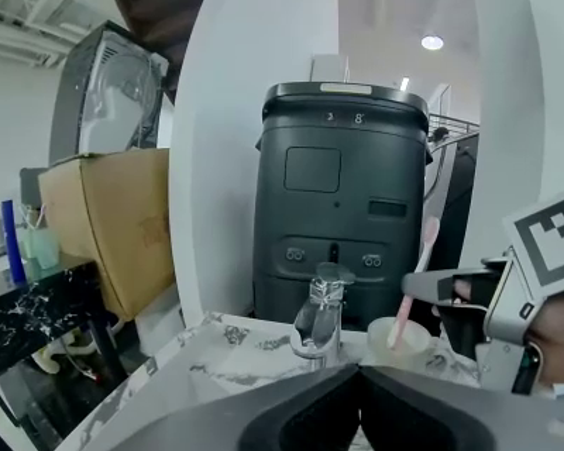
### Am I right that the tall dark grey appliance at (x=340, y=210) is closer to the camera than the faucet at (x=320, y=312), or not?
No.

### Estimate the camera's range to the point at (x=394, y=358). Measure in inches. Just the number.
7.1

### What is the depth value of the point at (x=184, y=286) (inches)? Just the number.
27.9

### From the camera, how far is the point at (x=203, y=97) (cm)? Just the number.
62.9

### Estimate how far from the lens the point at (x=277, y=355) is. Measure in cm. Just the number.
31.0

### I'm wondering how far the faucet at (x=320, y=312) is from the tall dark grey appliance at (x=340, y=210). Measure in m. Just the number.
0.427

